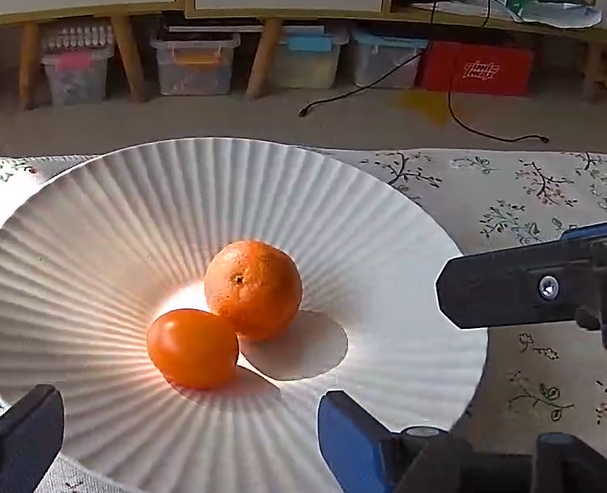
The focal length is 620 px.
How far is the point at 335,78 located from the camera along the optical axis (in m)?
1.281

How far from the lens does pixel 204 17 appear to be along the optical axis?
1.036 metres

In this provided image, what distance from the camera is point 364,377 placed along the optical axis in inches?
9.51

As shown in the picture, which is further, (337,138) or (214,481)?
(337,138)

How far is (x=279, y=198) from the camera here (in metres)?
0.315

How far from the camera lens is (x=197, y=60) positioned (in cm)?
112.4

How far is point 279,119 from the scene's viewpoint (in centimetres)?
114.3

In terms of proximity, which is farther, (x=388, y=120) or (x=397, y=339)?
(x=388, y=120)

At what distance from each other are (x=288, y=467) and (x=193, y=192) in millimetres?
161

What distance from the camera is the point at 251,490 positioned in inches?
6.96

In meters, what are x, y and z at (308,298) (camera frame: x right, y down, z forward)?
(0.002, 0.024, 0.286)

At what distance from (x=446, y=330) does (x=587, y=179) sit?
0.282 meters

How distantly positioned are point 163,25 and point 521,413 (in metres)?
1.011

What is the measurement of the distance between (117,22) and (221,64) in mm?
218

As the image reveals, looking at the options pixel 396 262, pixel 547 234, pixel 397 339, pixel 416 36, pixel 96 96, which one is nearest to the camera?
pixel 397 339

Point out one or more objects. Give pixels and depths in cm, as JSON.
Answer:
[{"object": "mandarin", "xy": [253, 277], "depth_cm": 24.3}, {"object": "white ribbed plate", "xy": [78, 223], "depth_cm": 27.0}]

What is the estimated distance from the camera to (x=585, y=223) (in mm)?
404

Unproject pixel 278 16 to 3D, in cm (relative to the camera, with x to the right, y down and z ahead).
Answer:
(-3.6, -42.0, 107.7)
